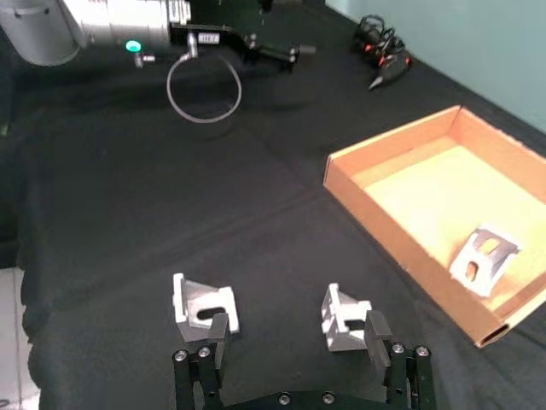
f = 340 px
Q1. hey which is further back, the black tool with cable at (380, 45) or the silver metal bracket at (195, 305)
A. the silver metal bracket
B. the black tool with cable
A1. B

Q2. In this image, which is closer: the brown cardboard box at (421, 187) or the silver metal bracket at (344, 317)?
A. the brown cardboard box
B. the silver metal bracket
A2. B

